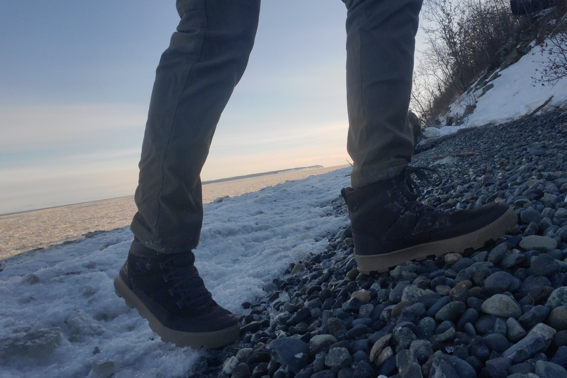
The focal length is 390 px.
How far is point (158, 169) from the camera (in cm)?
70.3
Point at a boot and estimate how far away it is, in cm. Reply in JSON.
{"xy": [414, 223], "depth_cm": 77.0}
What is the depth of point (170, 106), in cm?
69.7
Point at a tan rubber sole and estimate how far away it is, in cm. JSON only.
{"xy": [438, 246], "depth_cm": 76.0}
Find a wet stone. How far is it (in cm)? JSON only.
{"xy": [501, 306], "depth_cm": 56.3}
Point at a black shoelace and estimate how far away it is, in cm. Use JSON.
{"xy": [185, 281], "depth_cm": 78.1}
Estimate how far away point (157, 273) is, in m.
0.777
